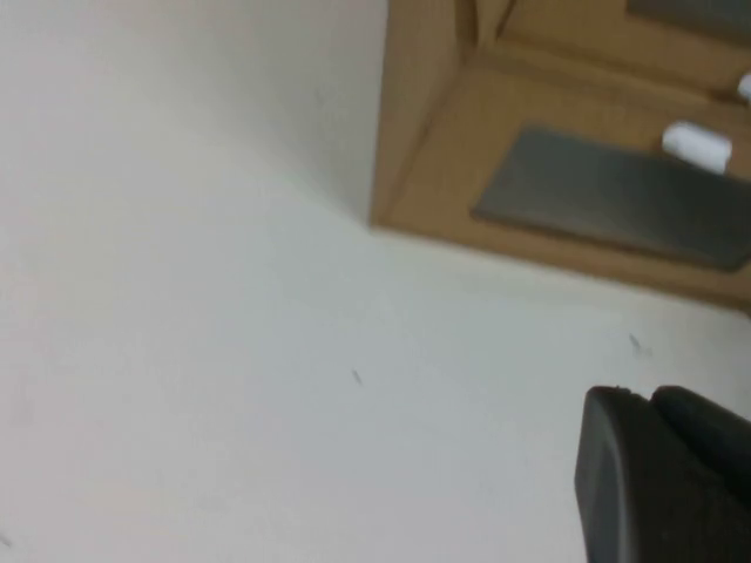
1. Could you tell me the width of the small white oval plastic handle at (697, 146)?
0.018 m
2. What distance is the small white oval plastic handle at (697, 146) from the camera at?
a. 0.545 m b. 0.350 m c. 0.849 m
b
